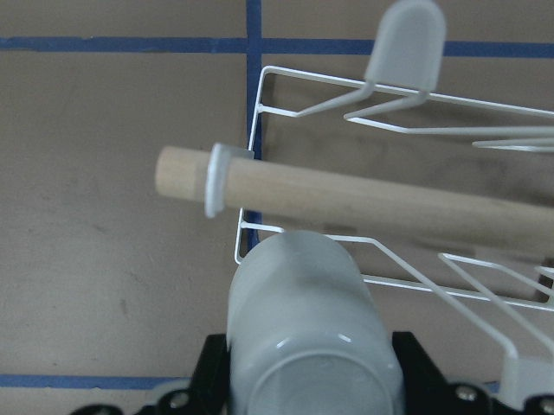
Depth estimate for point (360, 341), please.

121 mm

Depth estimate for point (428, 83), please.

117 mm

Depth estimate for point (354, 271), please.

168 mm

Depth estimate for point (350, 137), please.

273 mm

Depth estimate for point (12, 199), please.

279 mm

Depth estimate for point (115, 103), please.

271 mm

